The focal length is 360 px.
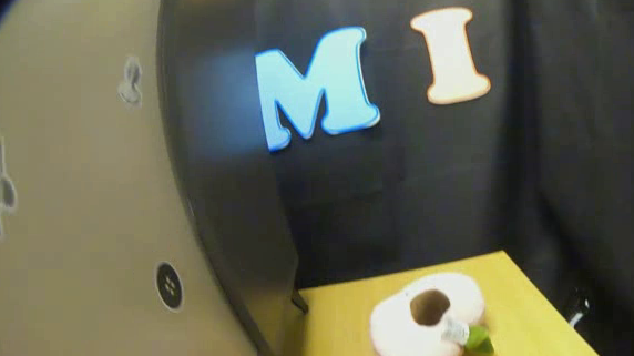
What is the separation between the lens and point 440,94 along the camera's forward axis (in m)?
0.83

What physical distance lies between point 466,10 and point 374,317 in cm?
91.5

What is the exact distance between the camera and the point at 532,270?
0.79m

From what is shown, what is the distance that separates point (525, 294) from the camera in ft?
1.60

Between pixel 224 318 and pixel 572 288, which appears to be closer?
pixel 224 318

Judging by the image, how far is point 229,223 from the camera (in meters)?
0.41

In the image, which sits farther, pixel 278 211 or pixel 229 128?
pixel 278 211

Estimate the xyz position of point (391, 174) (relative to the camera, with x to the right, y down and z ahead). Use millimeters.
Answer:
(175, -9, 826)

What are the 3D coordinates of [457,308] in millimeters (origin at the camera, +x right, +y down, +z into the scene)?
(168, 189, 397)

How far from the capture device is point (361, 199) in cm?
82.6

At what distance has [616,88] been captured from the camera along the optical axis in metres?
0.55

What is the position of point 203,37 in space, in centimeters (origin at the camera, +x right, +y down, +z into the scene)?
(-15.8, -18.9, 39.3)

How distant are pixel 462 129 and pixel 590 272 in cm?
52.6

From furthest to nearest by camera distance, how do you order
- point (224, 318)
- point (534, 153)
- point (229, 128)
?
1. point (534, 153)
2. point (229, 128)
3. point (224, 318)

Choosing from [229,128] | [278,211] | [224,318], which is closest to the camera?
[224,318]

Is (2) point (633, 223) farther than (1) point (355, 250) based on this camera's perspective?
No

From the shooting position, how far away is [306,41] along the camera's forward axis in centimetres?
90.5

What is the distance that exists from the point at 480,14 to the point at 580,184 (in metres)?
0.61

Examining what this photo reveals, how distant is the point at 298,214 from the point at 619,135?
0.75 meters

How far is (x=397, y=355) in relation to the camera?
1.187 feet

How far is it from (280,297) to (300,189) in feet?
1.26

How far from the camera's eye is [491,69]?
81.6cm

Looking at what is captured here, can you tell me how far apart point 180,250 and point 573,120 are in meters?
0.85
